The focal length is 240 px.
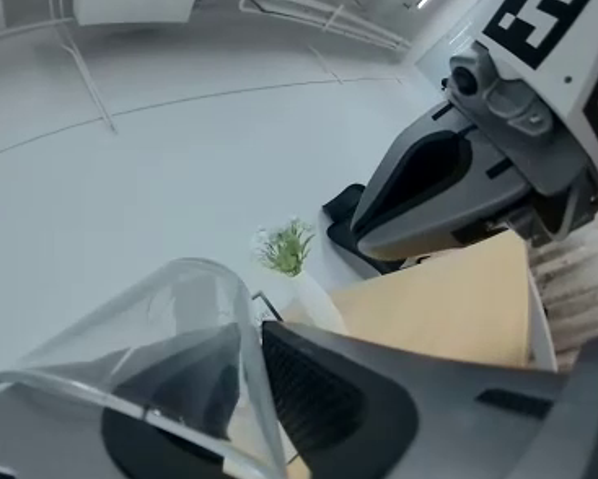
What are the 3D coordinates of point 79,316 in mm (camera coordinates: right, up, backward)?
(-786, -322, -677)

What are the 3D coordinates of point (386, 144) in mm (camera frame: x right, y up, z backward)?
(940, 957, -2437)

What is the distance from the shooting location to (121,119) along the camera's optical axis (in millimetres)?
952

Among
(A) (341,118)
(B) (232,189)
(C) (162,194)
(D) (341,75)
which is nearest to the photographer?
(C) (162,194)

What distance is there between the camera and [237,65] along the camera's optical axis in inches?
61.95

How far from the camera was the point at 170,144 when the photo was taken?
108.4cm

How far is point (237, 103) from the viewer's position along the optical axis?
1.442 metres

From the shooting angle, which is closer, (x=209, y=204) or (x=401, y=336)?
(x=401, y=336)

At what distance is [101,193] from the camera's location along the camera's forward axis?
0.832m

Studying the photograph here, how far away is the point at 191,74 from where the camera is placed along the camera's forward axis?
130.2 centimetres

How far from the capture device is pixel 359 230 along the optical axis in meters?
0.182

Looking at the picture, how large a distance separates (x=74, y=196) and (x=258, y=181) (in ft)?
3.074

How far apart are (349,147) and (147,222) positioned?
167.6 centimetres

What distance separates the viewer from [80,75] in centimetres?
84.6

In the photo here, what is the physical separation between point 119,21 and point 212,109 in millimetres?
872

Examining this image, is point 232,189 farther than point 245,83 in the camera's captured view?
No

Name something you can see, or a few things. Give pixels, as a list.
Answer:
- cup (173, 339)

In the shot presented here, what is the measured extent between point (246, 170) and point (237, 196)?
0.189 metres
